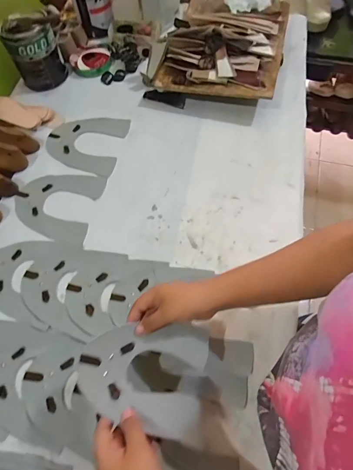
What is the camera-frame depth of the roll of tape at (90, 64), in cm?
77.0
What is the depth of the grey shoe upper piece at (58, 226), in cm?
59.9
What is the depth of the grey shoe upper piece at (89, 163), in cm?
66.6
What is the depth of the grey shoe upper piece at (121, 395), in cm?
39.0
